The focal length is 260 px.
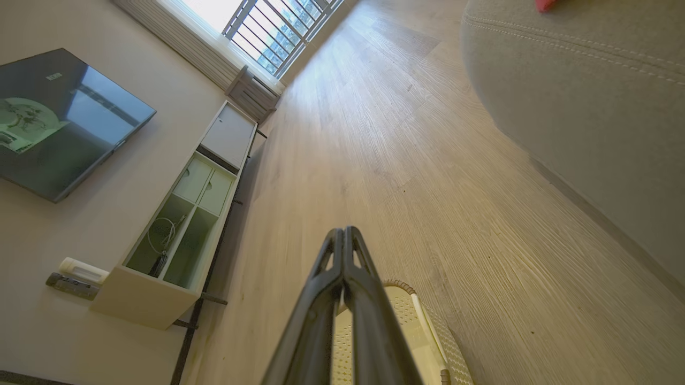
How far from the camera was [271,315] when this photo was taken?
1006 mm

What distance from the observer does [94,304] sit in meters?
1.127

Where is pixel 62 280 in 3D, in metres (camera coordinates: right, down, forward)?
(-1.338, 0.415, 1.220)

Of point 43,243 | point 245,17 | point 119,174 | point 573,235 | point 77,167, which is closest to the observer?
point 573,235

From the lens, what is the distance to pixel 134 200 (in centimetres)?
174.4

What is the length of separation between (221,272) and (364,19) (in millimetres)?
2503

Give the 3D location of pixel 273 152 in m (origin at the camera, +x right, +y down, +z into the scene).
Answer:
(-0.605, -0.365, 2.359)

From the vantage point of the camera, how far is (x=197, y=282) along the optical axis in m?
1.288

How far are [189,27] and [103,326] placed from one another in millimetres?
3502

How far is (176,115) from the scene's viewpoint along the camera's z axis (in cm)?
260.7

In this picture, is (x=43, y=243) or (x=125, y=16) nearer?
(x=43, y=243)

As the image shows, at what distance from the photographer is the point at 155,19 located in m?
3.218

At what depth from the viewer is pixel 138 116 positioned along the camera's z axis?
2123 millimetres

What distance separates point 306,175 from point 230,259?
0.757m

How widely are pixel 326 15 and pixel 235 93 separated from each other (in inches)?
65.79

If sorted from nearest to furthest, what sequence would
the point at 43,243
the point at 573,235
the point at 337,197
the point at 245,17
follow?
the point at 573,235 < the point at 337,197 < the point at 43,243 < the point at 245,17

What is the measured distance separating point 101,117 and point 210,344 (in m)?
1.801

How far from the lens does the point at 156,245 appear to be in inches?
58.91

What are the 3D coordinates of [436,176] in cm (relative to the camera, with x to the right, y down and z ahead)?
(26.9, -4.8, 75.5)

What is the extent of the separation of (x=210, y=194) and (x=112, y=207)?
1.910ft

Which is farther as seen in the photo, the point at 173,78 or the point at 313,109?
the point at 173,78

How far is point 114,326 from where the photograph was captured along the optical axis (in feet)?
4.143

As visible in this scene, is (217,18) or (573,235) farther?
(217,18)
